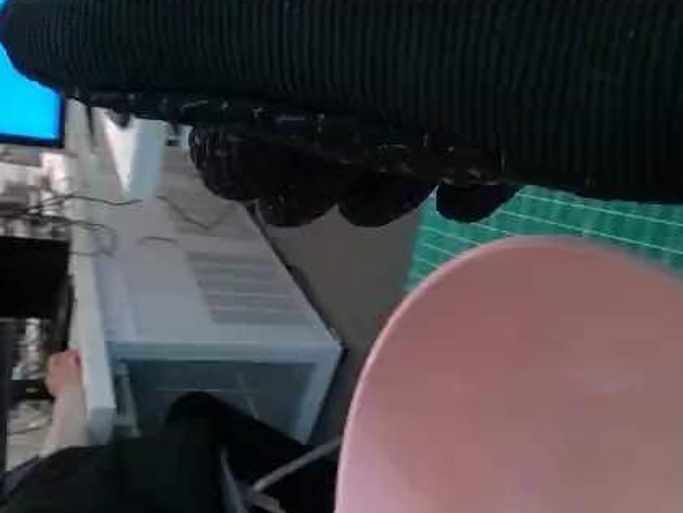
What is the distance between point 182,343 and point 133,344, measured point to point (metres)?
0.124 m
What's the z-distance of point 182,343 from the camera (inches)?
65.1 in
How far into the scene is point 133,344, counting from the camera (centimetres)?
159.8 cm
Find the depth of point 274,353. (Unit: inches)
69.8 in
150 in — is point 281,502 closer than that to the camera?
yes
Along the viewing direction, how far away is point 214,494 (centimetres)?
121.9 cm
